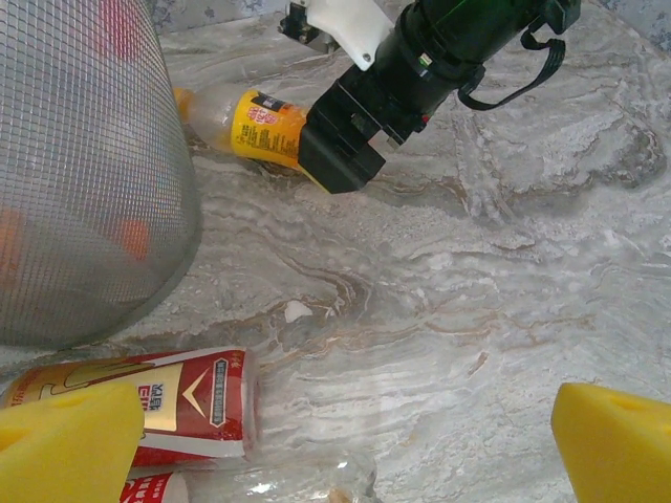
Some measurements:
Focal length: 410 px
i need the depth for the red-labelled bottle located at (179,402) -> 0.230 m
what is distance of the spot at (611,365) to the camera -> 0.322 m
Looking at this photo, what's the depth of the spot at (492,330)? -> 0.332 m
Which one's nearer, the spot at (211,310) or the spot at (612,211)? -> the spot at (211,310)
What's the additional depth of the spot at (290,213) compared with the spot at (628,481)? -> 0.311 m
